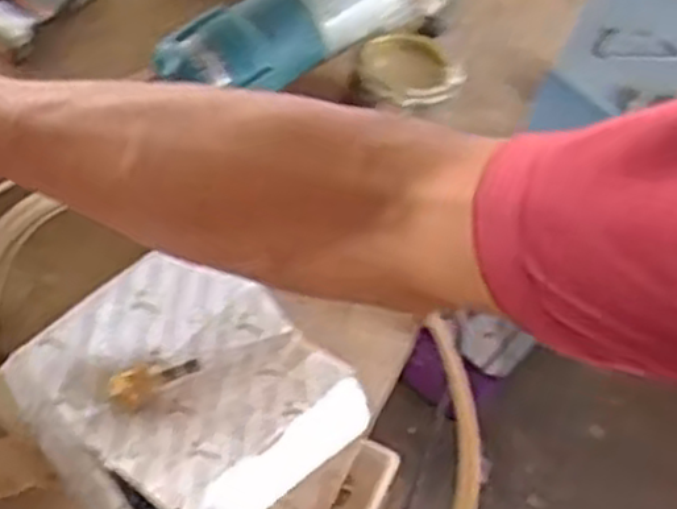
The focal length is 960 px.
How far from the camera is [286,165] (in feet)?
1.23

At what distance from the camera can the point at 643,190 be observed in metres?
0.30

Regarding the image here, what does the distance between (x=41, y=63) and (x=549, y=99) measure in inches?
20.10

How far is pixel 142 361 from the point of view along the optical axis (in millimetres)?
460

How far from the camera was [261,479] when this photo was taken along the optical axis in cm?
43.0

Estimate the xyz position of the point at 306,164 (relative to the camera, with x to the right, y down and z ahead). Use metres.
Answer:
(-0.013, -0.035, 0.373)

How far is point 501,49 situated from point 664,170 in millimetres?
513

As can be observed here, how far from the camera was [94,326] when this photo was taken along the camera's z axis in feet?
1.49

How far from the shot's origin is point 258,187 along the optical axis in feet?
1.26

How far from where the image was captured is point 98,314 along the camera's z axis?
1.501ft

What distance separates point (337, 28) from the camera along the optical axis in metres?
0.67

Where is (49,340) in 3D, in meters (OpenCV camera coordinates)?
(-0.137, 0.041, 0.444)

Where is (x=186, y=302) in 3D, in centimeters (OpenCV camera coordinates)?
(-7.7, 2.4, 47.8)

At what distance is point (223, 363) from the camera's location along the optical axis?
47.4cm

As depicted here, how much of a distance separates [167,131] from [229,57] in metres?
0.24
